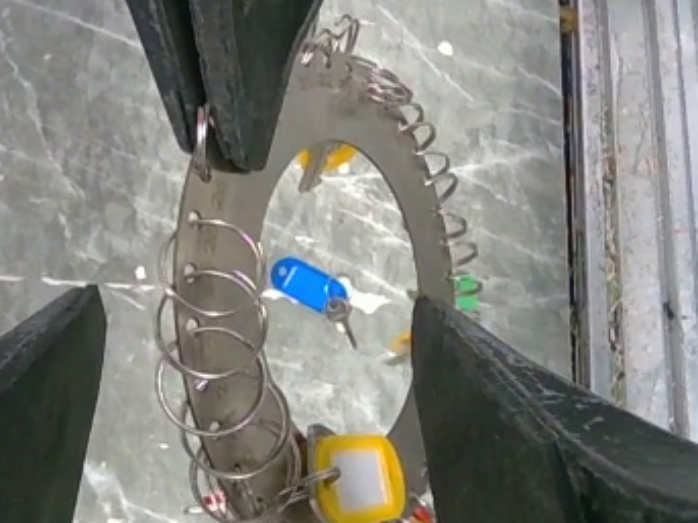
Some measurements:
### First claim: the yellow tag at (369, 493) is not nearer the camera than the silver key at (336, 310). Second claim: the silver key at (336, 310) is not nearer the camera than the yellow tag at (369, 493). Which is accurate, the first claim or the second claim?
The second claim

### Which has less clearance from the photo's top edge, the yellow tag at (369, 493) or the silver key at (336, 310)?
The silver key

